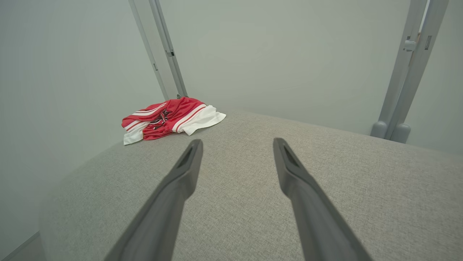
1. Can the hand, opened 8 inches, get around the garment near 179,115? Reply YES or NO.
YES
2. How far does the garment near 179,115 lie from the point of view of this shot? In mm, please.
447
